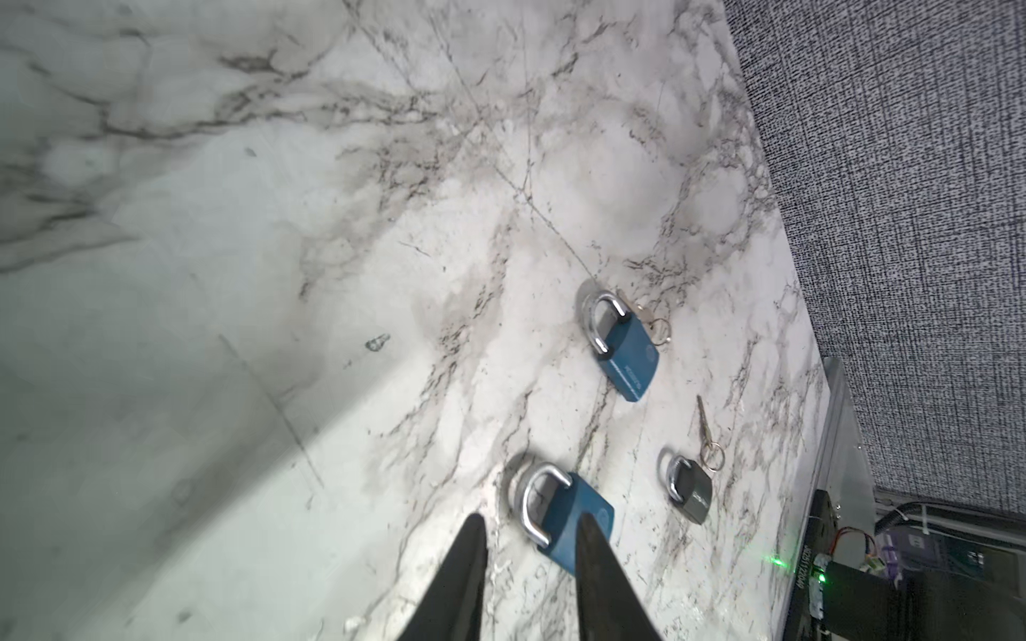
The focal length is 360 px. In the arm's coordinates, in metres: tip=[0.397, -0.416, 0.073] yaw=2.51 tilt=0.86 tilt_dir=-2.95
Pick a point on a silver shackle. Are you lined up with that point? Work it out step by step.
Silver shackle: at (604, 295)
Where the gripper would land if lowered straight down: (428, 483)
Gap right in the picture ≈ 0.097 m
Gap up in the picture ≈ 0.081 m
Picture right, in the arm's axes = (cos(yaw), sin(yaw)) = (cos(2.51), sin(2.51)) = (-0.807, 0.590)
Picture up, in the arm's axes = (-sin(yaw), cos(yaw)) = (-0.590, -0.807)
Move = gap right * picture right + gap up * picture up = 0.097 * (-0.807, 0.590) + 0.081 * (-0.590, -0.807) = (-0.126, -0.008) m
New position = tip + move = (0.397, -0.416) + (-0.126, -0.008) = (0.271, -0.424) m
Length of the move = sqrt((-0.126)^2 + (-0.008)^2) = 0.126 m
Lined up (within 0.02 m)? 0.126 >= 0.02, so no
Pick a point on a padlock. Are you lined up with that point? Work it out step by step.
Padlock: at (575, 499)
Where the gripper would land if lowered straight down: (428, 483)
Gap right in the picture ≈ 0.068 m
Gap up in the picture ≈ -0.016 m
Picture right, in the arm's axes = (cos(yaw), sin(yaw)) = (cos(2.51), sin(2.51)) = (-0.807, 0.590)
Picture up, in the arm's axes = (-sin(yaw), cos(yaw)) = (-0.590, -0.807)
Move = gap right * picture right + gap up * picture up = 0.068 * (-0.807, 0.590) + (-0.016) * (-0.590, -0.807) = (-0.045, 0.053) m
New position = tip + move = (0.397, -0.416) + (-0.045, 0.053) = (0.352, -0.363) m
Length of the move = sqrt((-0.045)^2 + 0.053^2) = 0.070 m
Lined up (within 0.02 m)? 0.070 >= 0.02, so no
